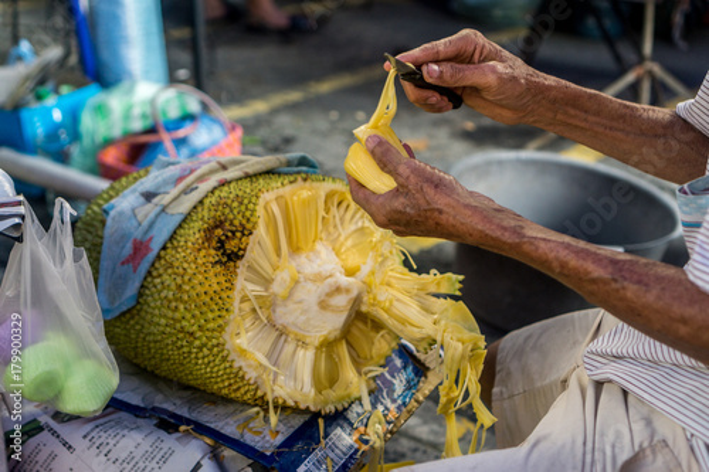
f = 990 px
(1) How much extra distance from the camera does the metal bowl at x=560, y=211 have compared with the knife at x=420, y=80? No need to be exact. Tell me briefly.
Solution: by 27 inches
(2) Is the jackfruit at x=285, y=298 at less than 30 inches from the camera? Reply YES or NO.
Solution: NO
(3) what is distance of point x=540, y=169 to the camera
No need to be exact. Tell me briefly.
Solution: Roughly 69 inches.
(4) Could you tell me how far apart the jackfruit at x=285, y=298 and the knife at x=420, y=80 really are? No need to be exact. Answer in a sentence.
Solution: It comes to 11 inches.
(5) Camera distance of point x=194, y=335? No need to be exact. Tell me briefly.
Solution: Approximately 42 inches.
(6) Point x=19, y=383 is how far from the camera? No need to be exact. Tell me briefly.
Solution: Looks like 38 inches.
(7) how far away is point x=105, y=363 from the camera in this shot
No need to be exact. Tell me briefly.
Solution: Looks like 40 inches.
